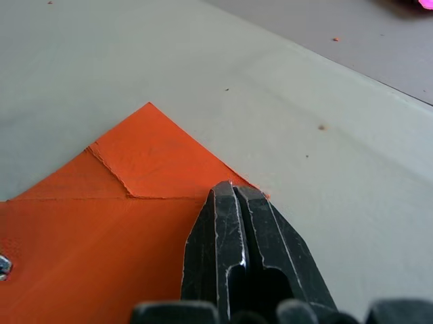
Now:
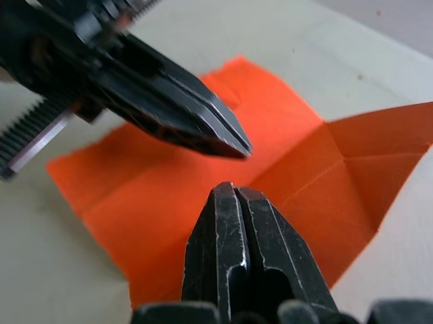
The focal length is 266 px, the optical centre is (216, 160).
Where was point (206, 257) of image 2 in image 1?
on the gripper
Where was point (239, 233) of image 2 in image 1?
on the gripper
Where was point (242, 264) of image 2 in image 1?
on the gripper
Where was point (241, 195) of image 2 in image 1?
on the gripper
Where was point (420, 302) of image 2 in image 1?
on the gripper
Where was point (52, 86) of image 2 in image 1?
out of view
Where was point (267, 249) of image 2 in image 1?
on the gripper
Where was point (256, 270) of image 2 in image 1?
on the gripper
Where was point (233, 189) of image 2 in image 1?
on the gripper
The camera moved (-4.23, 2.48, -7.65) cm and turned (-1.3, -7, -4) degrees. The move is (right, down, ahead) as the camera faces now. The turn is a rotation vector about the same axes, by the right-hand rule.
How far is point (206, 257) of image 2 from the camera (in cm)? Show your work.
Same point in image 1: it moves with the camera, so can't triangulate
Depth by eye: about 6.2 cm
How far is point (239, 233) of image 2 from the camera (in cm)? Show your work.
Same point in image 1: it moves with the camera, so can't triangulate
Depth by eye: about 6.6 cm
